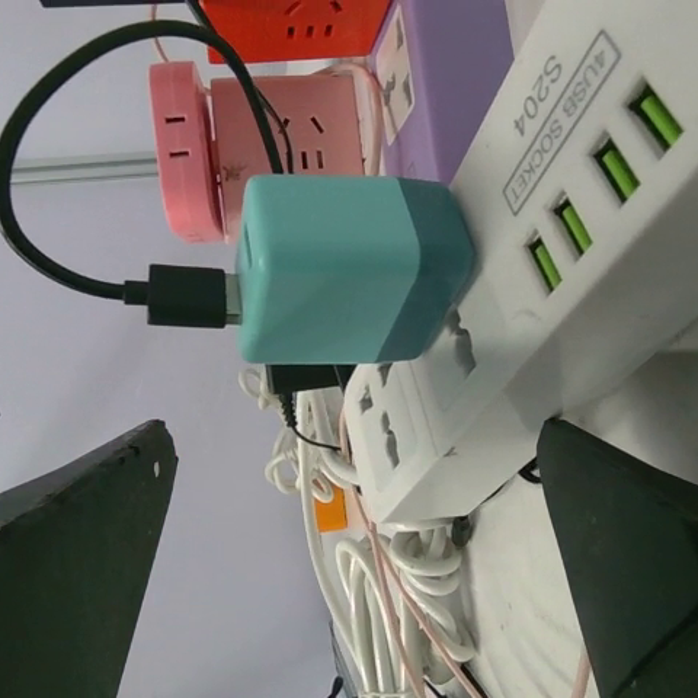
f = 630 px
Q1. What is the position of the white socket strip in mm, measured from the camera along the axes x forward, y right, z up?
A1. 81, 43, 31

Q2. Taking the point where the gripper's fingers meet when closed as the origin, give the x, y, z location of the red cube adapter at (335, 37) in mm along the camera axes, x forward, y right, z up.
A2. 68, -9, 128

